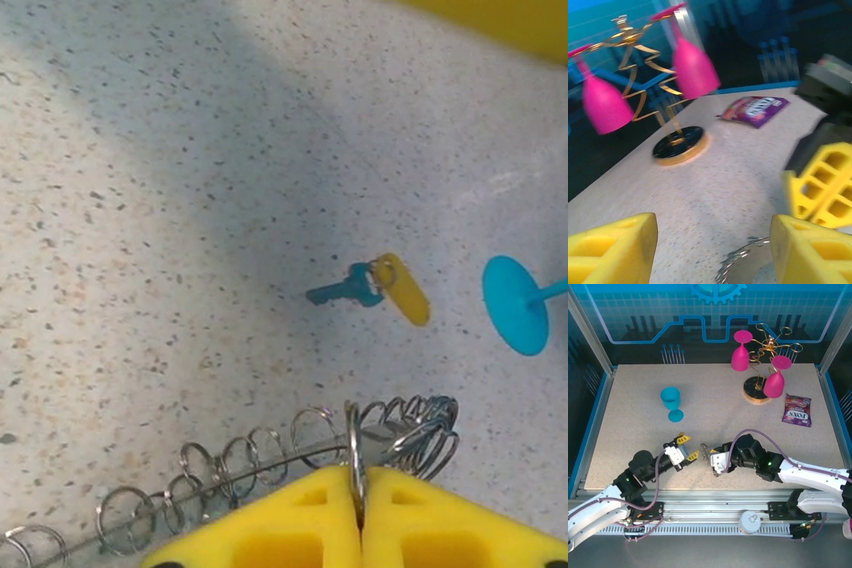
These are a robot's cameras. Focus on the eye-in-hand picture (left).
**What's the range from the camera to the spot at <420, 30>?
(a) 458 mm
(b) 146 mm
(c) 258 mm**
a

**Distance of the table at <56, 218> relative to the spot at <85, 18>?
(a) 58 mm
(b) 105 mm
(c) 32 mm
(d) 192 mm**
b

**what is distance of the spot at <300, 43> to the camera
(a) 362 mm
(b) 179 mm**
a

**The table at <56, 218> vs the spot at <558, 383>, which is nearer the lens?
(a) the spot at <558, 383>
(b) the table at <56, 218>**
b

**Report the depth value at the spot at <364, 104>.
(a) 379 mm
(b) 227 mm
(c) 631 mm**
a

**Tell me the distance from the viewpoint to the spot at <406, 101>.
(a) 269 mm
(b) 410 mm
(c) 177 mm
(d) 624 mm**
b

